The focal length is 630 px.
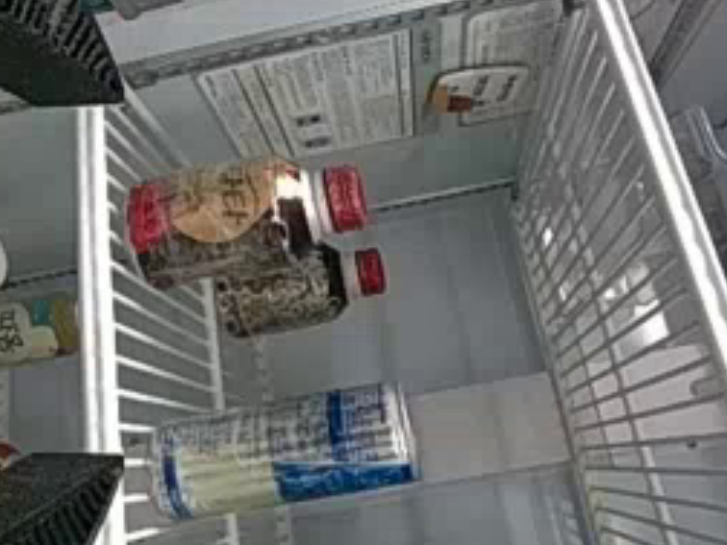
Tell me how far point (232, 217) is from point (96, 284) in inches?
2.95

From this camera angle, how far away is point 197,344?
45.2 centimetres

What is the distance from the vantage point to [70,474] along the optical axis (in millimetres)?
146

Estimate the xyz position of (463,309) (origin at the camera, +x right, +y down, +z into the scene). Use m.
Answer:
(0.100, 0.038, 0.635)

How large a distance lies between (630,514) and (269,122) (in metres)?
0.388

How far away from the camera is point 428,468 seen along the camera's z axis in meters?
0.581

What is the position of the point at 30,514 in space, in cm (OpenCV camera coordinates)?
(-6.7, 4.9, 12.4)

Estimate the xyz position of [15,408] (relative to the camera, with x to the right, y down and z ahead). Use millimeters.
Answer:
(-369, 144, 655)

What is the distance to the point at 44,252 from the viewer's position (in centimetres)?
59.4

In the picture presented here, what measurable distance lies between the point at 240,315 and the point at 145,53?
0.647 ft

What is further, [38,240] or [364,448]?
[38,240]

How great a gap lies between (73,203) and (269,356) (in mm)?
239

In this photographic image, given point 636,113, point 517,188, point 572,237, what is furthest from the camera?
point 517,188

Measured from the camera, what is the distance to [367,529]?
586mm

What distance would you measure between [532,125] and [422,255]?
0.187 meters

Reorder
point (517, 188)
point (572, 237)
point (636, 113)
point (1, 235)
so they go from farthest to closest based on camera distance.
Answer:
point (517, 188) → point (1, 235) → point (572, 237) → point (636, 113)

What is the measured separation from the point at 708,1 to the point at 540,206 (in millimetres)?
195

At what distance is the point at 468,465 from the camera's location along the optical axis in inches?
22.74

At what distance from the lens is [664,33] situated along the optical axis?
0.441 meters

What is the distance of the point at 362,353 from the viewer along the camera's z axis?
2.081 feet

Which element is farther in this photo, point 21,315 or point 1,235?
point 1,235

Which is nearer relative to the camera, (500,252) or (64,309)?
(64,309)

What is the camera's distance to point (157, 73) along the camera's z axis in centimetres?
39.0
